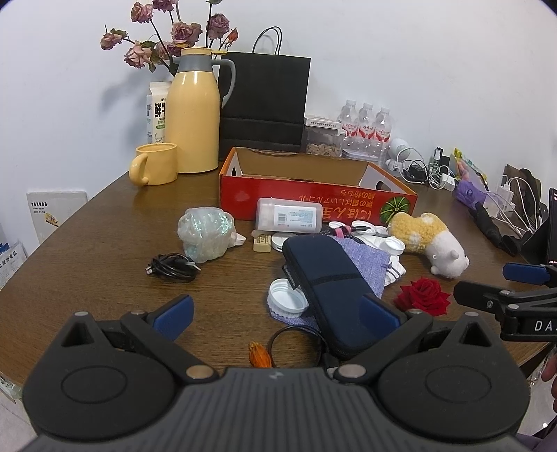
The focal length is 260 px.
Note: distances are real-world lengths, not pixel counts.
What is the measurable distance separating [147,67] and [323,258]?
0.85 metres

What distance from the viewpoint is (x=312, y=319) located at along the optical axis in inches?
9.04

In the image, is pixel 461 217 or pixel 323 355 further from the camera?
pixel 461 217

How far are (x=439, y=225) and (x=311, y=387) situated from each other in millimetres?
372

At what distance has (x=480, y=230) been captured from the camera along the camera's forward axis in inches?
19.36

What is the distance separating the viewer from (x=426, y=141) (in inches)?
32.78

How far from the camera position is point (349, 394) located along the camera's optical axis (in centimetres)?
5.0

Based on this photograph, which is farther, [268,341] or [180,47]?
[180,47]

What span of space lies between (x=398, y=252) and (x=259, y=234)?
0.606ft

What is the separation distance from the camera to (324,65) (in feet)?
2.30

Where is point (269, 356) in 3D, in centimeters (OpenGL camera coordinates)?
(-0.6, -10.0, -19.1)

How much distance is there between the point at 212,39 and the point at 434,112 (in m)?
0.81

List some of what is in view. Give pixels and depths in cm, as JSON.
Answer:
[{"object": "cluttered table", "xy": [104, 250], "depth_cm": 29.0}]

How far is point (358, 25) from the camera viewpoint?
626 mm

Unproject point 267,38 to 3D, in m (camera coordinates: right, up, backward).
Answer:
(-0.031, 0.610, -0.648)

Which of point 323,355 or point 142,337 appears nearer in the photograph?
point 142,337

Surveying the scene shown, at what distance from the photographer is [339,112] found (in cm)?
78.2

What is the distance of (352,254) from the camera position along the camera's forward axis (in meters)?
0.30
